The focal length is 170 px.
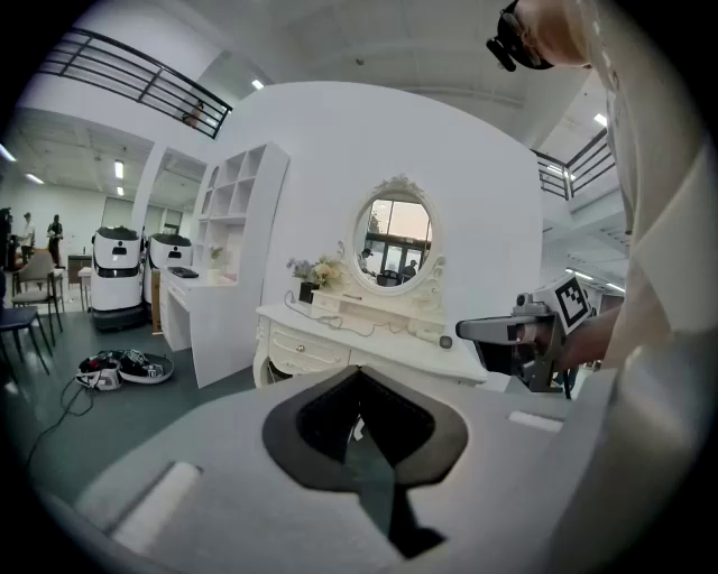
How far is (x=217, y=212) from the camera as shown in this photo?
1.324 m

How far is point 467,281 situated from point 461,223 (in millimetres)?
336

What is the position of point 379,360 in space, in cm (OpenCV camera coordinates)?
(7.2, 26.9, 57.3)

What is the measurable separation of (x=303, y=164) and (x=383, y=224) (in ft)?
3.015

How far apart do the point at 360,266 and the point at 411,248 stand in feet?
1.074

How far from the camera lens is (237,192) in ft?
3.789

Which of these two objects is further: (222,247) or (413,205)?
(222,247)

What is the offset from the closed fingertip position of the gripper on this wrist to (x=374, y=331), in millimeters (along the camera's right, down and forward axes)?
(59, 159, 652)

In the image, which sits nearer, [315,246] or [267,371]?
[267,371]

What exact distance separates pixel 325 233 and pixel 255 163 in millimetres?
1045

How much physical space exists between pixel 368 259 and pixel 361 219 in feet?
0.873

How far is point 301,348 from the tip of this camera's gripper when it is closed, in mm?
650

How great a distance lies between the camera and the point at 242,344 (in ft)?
4.068

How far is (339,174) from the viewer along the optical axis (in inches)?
43.42

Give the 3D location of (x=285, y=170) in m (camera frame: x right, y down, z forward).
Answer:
(-0.663, -1.028, 1.275)

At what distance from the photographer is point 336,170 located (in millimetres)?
1113

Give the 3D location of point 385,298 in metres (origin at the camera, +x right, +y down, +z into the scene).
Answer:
(0.149, 0.078, 0.972)

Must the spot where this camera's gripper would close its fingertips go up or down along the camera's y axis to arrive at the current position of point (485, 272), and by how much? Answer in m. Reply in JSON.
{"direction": "up", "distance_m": 0.122}

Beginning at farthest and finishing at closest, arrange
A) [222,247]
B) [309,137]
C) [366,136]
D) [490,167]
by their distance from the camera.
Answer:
[222,247] → [309,137] → [366,136] → [490,167]

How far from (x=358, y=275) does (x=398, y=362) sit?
59.3 cm

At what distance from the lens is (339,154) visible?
3.631 ft

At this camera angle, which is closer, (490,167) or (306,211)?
(490,167)

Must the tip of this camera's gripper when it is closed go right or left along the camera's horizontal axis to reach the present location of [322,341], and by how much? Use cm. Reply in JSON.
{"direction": "left", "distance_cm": 15.5}

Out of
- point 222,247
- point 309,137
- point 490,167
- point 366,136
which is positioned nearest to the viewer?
point 490,167

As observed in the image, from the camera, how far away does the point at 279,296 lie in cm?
128.6

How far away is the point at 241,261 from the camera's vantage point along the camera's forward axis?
3.651ft

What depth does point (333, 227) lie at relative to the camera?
43.89 inches
